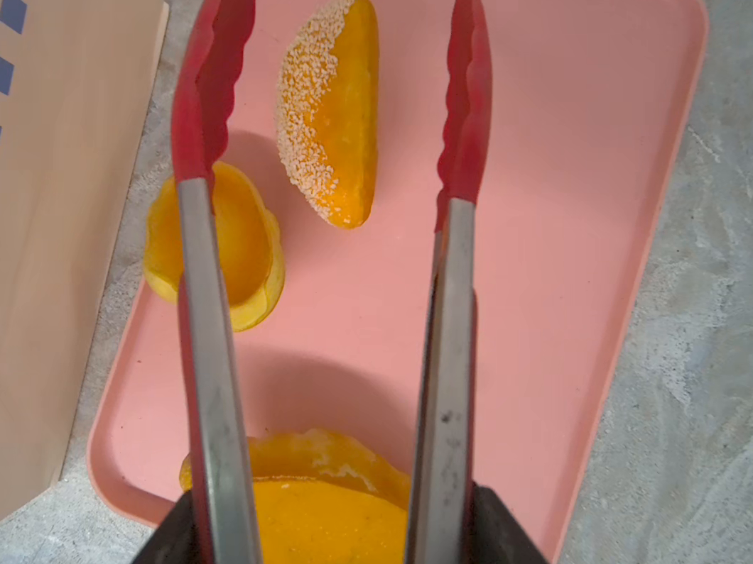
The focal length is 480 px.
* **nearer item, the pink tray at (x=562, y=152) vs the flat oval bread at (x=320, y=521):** the flat oval bread
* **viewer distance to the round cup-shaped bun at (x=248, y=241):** 23 cm
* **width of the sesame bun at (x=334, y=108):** 5 cm
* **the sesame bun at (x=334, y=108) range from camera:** 23 cm
